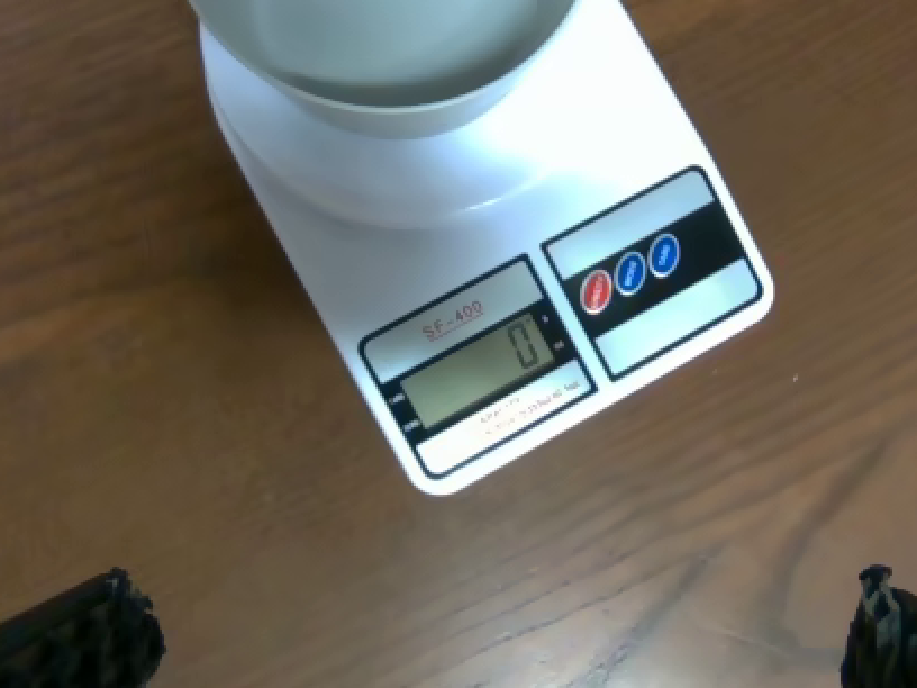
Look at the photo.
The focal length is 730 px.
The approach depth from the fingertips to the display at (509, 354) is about 6.4 inches.
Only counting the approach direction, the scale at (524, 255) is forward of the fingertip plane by 7.1 inches.
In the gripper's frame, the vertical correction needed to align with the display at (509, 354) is 1.4 inches down.
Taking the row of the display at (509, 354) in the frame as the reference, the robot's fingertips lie below it.
